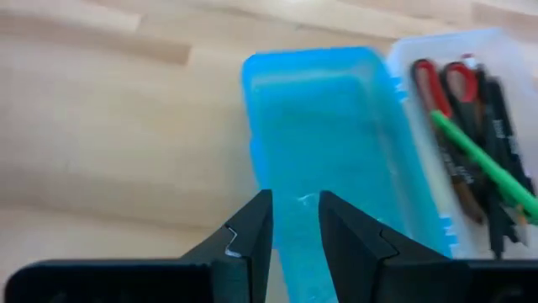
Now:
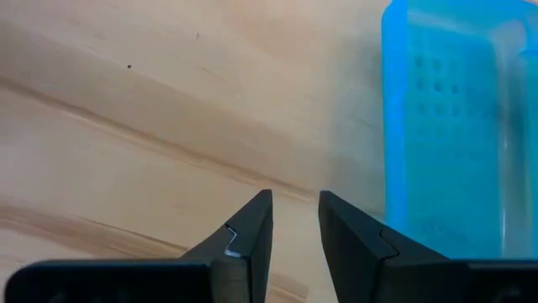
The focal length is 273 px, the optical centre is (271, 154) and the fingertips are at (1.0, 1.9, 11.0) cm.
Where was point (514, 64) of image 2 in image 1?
[378, 90]
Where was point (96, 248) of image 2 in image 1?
out of view
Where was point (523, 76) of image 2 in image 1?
[389, 97]
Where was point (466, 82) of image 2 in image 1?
[339, 112]
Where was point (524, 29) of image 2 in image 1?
[373, 65]
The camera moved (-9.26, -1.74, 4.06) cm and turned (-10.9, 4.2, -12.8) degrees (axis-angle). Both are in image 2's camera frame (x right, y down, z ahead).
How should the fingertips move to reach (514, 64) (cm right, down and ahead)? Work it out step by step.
In image 1: (378, 90)
Lens distortion: small
Corrected for the turn = (378, 90) rotated by (10.9, -4.2, 12.8) degrees = (378, 60)
Disparity in x = 378 - 514 = -136 px
Pixels from centre = 378 - 271 = 107 px
Depth = (focal length · move right - pixels from centre · move ahead) / disparity = (273 · (-9.26) - 107 · 4.06) / (-136) = (-2527.98 - 434.42) / (-136) = -2962.4 / (-136) = 21.8 cm
Right of the camera ≈ 19.7 cm
Down from the camera ≈ -7.3 cm
From the fingertips = (right, down, depth) - fingertips = (19.7, -7.3, 21.8) - (1.0, 1.9, 11.0) = (18.7, -9.2, 10.8) cm
Between the fingers? no
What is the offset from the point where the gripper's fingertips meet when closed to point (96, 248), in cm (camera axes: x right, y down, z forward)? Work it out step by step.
In image 1: out of view, so can't triangulate
Depth ≈ 15.2 cm
Right of the camera ≈ -9.9 cm
Down from the camera ≈ 5.3 cm
From the fingertips = (right, down, depth) - fingertips = (-9.9, 5.3, 15.2) - (1.0, 1.9, 11.0) = (-10.9, 3.4, 4.2) cm
Between the fingers? no
